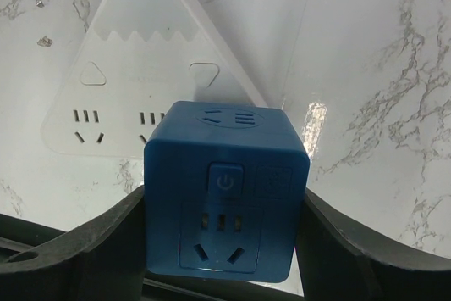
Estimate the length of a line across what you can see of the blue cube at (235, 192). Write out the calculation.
Physical size ≈ 5.7 cm
Edges: (144, 186), (303, 197)
Size in the image = √((303 - 144)² + (197 - 186)²) = 159 px
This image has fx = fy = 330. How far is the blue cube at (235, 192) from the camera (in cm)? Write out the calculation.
Depth = focal length × physical size / size in the image = 330 × 5.7 / 159 = 11.8 cm
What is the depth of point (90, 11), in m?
0.22
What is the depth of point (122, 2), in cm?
17.2
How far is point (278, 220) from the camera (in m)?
0.12
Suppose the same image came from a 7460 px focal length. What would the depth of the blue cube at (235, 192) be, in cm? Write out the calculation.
Depth = focal length × physical size / size in the image = 7460 × 5.7 / 159 = 267.4 cm
